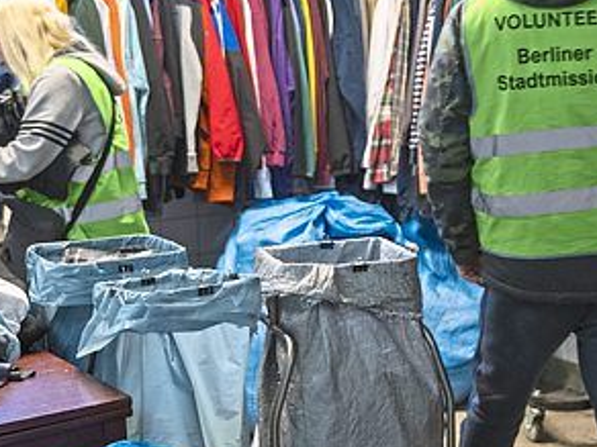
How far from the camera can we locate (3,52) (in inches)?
161

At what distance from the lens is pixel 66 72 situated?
3.92m

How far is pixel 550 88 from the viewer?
10.6ft

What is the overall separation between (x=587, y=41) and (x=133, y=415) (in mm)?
1200

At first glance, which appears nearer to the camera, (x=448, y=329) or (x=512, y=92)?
(x=512, y=92)

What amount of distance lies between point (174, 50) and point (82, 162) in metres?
1.39

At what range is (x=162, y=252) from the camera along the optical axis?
3.43 m

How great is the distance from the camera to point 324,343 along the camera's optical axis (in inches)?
123

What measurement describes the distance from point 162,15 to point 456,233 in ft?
7.13

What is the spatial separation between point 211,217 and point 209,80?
78 centimetres

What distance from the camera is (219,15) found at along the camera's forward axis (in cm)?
538

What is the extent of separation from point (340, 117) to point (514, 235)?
2.35 m

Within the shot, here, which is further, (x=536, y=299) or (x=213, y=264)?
(x=213, y=264)

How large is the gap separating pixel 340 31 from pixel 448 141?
227 centimetres

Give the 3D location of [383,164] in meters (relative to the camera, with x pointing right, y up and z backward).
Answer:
(0.29, 0.21, -5.38)

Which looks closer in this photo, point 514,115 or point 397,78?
point 514,115

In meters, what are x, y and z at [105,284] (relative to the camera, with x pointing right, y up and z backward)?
(-0.38, -0.12, -3.09)

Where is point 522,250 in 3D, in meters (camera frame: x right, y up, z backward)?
(0.47, -0.06, -3.25)

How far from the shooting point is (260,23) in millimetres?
5441

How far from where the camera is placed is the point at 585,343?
3.30 metres

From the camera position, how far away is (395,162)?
211 inches
